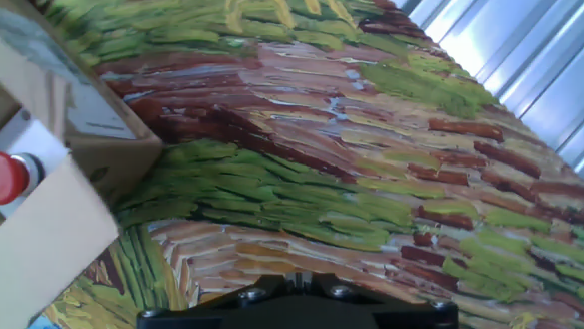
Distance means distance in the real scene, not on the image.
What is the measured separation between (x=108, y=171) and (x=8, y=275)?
0.089 m

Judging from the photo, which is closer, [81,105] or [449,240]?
[81,105]

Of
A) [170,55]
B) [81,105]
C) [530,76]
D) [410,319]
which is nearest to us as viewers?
[410,319]

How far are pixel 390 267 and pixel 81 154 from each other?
243mm

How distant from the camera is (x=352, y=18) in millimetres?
361

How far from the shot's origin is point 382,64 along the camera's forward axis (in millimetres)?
361

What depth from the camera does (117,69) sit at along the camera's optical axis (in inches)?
15.23

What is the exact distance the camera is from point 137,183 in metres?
0.386

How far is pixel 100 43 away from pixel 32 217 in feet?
0.622

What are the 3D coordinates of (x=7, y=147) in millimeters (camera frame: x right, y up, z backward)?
(-197, 12, -321)

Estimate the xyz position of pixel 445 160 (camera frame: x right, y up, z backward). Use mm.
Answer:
(123, 3, -360)

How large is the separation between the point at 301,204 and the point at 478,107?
0.530ft

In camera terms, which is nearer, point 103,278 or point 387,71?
point 387,71

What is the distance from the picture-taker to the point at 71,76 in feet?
1.102

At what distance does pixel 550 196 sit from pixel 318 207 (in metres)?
0.183

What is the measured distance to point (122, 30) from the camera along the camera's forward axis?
38.4 cm

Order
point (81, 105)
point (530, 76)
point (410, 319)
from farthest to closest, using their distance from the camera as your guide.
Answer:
point (530, 76)
point (81, 105)
point (410, 319)

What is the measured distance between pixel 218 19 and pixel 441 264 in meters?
0.270

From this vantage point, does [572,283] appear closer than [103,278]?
Yes

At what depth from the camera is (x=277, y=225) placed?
1.241ft

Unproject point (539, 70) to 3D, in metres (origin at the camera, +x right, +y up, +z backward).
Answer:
(0.193, 0.073, -0.348)

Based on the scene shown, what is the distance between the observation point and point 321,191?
372mm

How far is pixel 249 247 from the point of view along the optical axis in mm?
382
